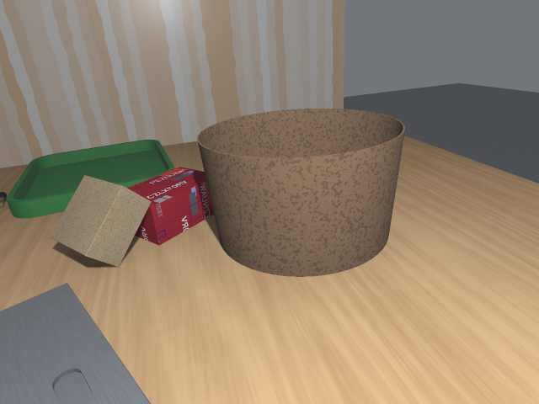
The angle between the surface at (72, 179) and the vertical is 90 degrees.
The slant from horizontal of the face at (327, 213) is 86 degrees.
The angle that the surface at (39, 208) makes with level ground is 90 degrees.
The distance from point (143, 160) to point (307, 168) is 49.6 centimetres.
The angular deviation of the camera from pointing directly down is 66 degrees.
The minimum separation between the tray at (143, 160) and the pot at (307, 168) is 14.6 centimetres.
